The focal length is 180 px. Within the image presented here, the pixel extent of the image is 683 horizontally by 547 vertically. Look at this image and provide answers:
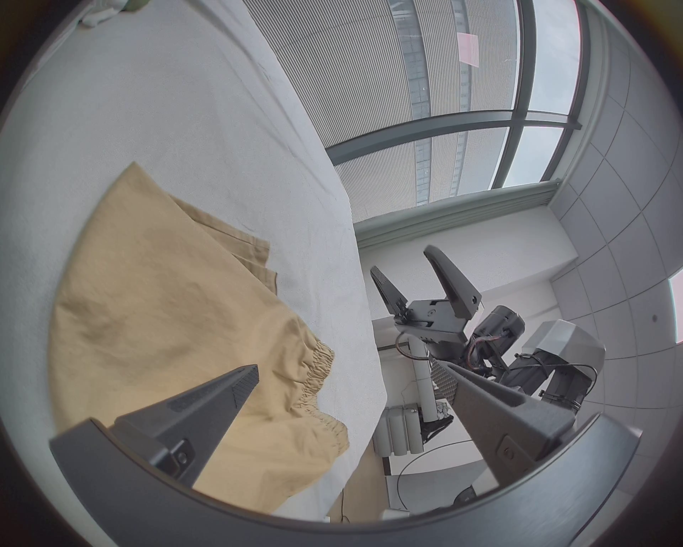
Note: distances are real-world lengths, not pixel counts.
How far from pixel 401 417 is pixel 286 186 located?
7.956 ft

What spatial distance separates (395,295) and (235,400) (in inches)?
8.34

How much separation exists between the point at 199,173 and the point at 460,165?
1.831m

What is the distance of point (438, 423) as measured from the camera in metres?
1.594

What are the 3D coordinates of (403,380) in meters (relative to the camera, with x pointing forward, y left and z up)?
(2.105, -0.808, -1.379)

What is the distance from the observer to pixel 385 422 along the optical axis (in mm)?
1762

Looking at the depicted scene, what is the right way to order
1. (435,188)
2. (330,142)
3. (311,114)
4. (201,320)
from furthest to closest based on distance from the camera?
(435,188) → (330,142) → (311,114) → (201,320)

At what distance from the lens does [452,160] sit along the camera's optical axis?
1227mm

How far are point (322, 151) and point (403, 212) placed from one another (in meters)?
1.007

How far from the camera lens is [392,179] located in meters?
1.385

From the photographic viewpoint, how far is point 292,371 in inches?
7.21

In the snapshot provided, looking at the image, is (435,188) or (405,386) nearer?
(435,188)

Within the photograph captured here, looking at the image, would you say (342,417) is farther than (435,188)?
No

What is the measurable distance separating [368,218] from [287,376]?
175.7 cm

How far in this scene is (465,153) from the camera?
1165 millimetres

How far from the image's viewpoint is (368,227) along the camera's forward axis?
168.0 centimetres

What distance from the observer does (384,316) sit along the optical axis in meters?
1.811

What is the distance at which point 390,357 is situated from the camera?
2241 millimetres

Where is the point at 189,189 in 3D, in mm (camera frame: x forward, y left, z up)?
(141, 150, 84)

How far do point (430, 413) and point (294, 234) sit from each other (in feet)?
7.803

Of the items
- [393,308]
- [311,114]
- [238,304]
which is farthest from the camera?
[311,114]

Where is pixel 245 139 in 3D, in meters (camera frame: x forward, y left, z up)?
(0.239, 0.156, 0.219)
